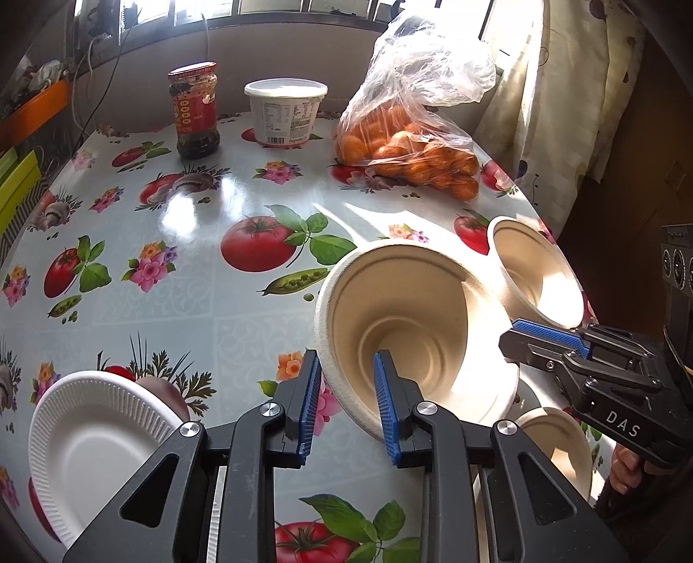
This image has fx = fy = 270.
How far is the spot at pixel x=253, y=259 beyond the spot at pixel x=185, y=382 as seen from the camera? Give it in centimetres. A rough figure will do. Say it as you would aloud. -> seven centimetres
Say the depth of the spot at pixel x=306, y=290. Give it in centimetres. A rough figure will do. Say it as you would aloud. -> twenty-one centimetres
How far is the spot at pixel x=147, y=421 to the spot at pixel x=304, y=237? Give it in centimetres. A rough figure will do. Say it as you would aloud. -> twenty centimetres
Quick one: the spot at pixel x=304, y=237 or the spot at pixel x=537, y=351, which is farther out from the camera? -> the spot at pixel x=304, y=237
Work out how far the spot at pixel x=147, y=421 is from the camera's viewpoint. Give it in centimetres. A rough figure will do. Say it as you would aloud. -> eleven centimetres
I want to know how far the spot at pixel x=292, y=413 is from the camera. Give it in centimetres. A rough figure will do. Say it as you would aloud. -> eight centimetres
